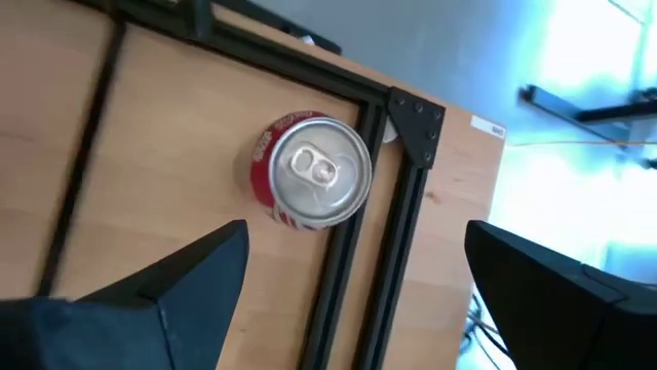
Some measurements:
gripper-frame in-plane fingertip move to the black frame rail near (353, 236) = right: 1 cm, down: 9 cm
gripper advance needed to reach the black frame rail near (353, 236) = 16 cm
